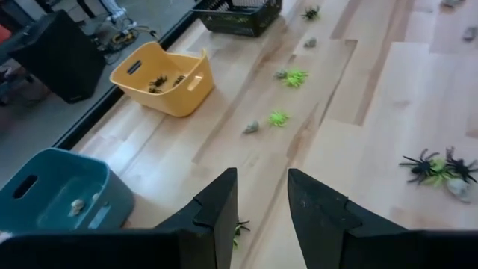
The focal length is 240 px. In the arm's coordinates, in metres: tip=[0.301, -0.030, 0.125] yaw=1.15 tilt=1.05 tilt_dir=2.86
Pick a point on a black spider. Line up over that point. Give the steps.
Black spider: at (422, 170)
Where the gripper would land: (289, 252)
Error right in the picture ≈ 0.129 m
Error up in the picture ≈ 0.060 m
Picture right, in the arm's axes = (cos(yaw), sin(yaw)) = (cos(1.15), sin(1.15)) = (0.408, 0.913)
Picture up, in the arm's axes = (-sin(yaw), cos(yaw)) = (-0.913, 0.408)
Move = error right × picture right + error up × picture up = 0.129 × (0.408, 0.913) + 0.060 × (-0.913, 0.408) = (-0.002, 0.142) m
Goal = tip + move = (0.301, -0.030) + (-0.002, 0.142) = (0.299, 0.112) m
Length of the move = √((-0.002)² + 0.142²) = 0.142 m
Lined up already (within 0.02 m)? 0.142 ≥ 0.02, so no
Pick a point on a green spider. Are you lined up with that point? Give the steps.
Green spider: at (294, 79)
Where the gripper would land: (289, 252)
Error right in the picture ≈ 0.035 m
Error up in the picture ≈ 0.220 m
Picture right, in the arm's axes = (cos(yaw), sin(yaw)) = (cos(1.15), sin(1.15)) = (0.408, 0.913)
Picture up, in the arm's axes = (-sin(yaw), cos(yaw)) = (-0.913, 0.408)
Move = error right × picture right + error up × picture up = 0.035 × (0.408, 0.913) + 0.220 × (-0.913, 0.408) = (-0.187, 0.122) m
Goal = tip + move = (0.301, -0.030) + (-0.187, 0.122) = (0.114, 0.092) m
Length of the move = √((-0.187)² + 0.122²) = 0.223 m
Lined up (within 0.02 m)? 0.223 ≥ 0.02, so no
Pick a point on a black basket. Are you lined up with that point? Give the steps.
Black basket: at (236, 17)
Where the gripper would land: (289, 252)
Error right in the picture ≈ -0.039 m
Error up in the picture ≈ 0.365 m
Picture right, in the arm's axes = (cos(yaw), sin(yaw)) = (cos(1.15), sin(1.15)) = (0.408, 0.913)
Picture up, in the arm's axes = (-sin(yaw), cos(yaw)) = (-0.913, 0.408)
Move = error right × picture right + error up × picture up = -0.039 × (0.408, 0.913) + 0.365 × (-0.913, 0.408) = (-0.349, 0.113) m
Goal = tip + move = (0.301, -0.030) + (-0.349, 0.113) = (-0.048, 0.083) m
Length of the move = √((-0.349)² + 0.113²) = 0.367 m
Lined up (within 0.02 m)? 0.367 ≥ 0.02, so no
